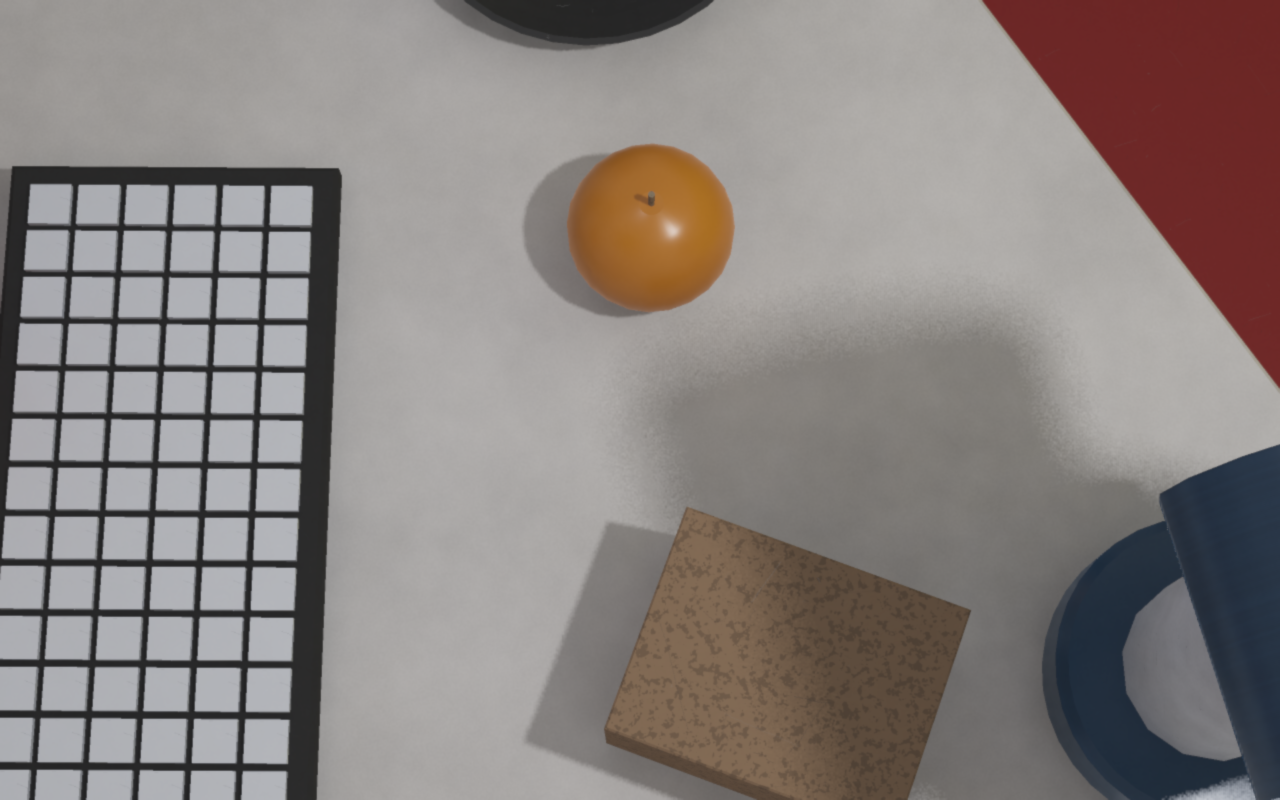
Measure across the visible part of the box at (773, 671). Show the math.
Physical size ≈ 10.7 cm
Endpoints: (643, 624), (930, 728)
Size in pixels = √((930 - 643)² + (728 - 624)²) = 305 px
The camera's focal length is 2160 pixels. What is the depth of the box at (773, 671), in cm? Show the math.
Distance from the camera = focal length · physical size / size in pixels = 2160 · 10.7 / 305 = 75.8 cm
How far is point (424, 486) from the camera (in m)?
0.839
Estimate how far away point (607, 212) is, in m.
0.806
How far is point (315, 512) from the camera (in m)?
0.822
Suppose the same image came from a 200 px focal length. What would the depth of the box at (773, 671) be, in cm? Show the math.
Distance from the camera = focal length · physical size / size in pixels = 200 · 10.7 / 305 = 7.0 cm
